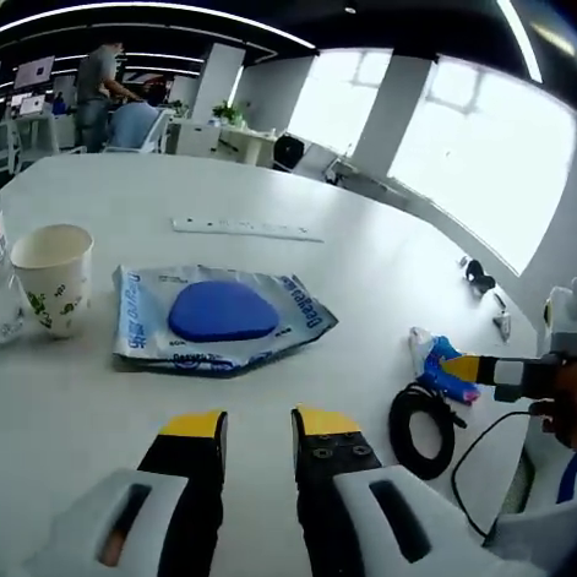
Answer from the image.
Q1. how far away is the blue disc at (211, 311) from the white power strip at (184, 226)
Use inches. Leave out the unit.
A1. 8.2

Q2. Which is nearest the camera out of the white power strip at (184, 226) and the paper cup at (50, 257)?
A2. paper cup

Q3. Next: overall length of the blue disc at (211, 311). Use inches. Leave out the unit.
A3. 4.3

